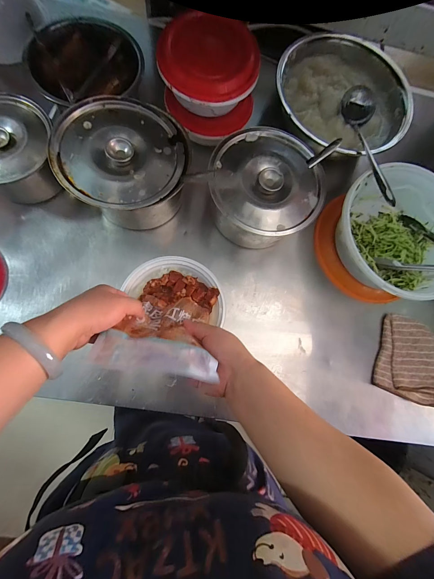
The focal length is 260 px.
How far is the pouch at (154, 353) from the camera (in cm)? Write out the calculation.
Edges: (92, 347), (218, 363)
Actual span ≈ 15.5 cm
Span in the image = √((218 − 92)² + (363 − 347)²) = 127 px
Distance = focal length × actual span / span in the image = 260 × 15.5 / 127 = 31.7 cm
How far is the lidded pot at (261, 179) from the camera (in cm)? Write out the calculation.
Edges: (265, 126), (265, 248)
Actual span ≈ 22.0 cm
Span in the image = 248 − 126 = 122 px
Distance = focal length × actual span / span in the image = 260 × 22.0 / 122 = 46.9 cm
